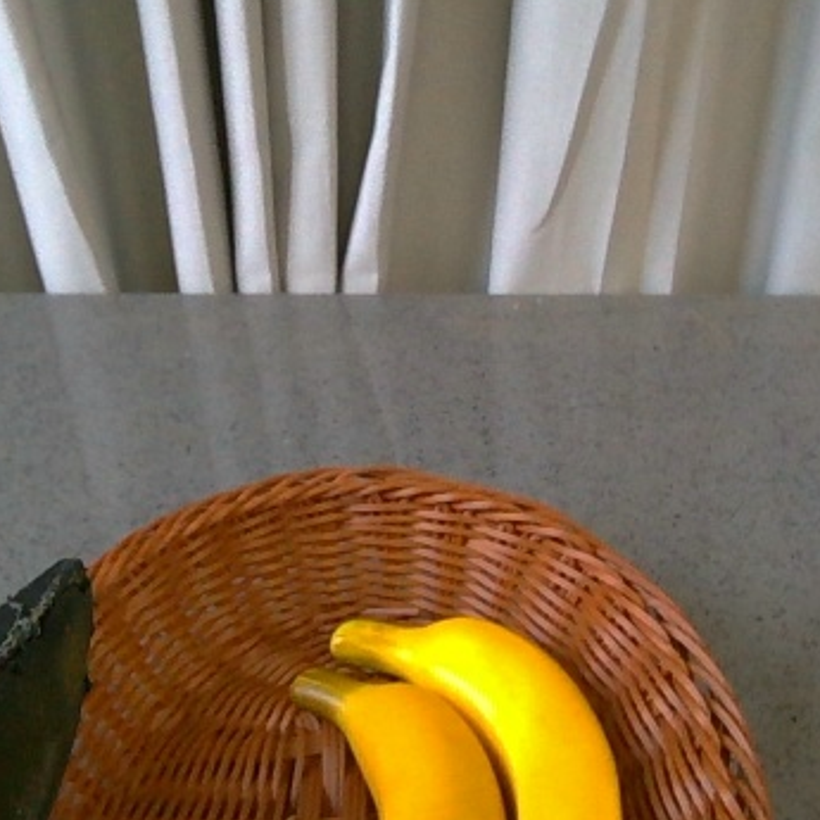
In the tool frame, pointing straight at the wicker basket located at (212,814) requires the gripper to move down.
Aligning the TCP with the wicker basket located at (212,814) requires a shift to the left.
